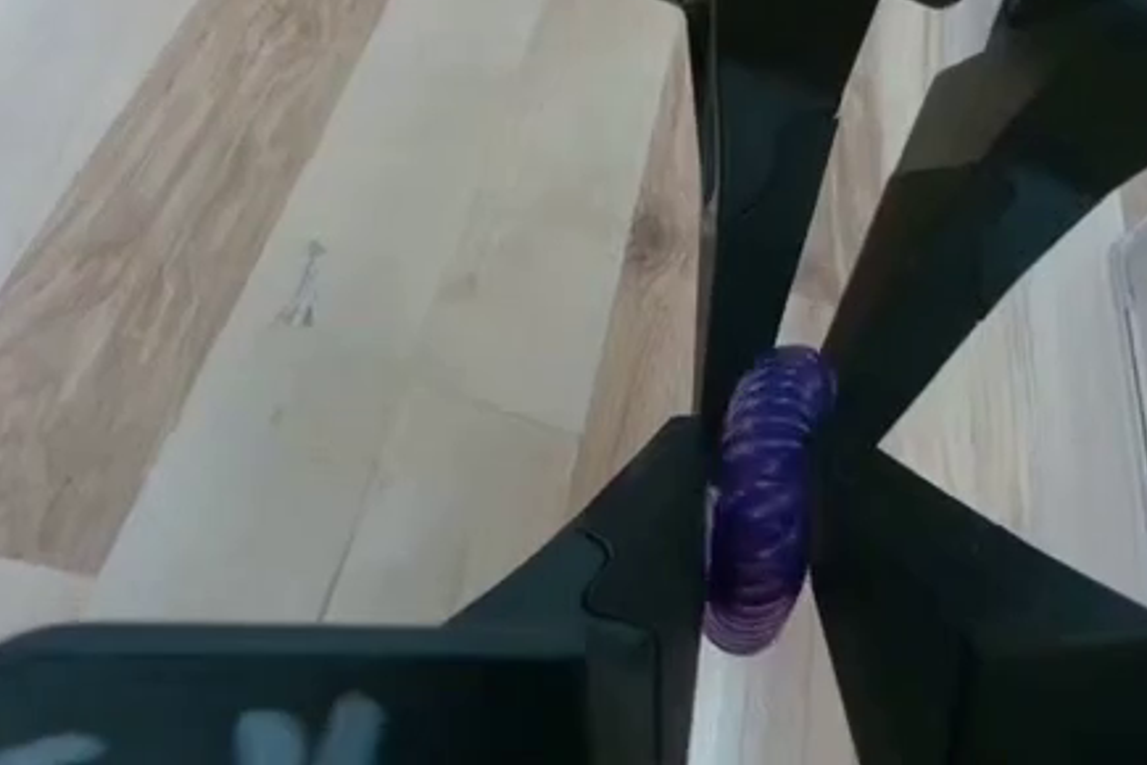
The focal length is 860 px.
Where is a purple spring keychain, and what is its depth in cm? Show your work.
Location: (784, 391)
Opposite edges: (739, 654), (787, 346)
Size in pixels = √((787 - 739)² + (654 - 346)²) = 312 px
Actual size ≈ 3.7 cm
Distance from the camera = focal length × actual size / size in pixels = 860 × 3.7 / 312 = 10.2 cm
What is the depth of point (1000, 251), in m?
0.106
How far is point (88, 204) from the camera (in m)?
0.201
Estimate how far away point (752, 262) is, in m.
0.108
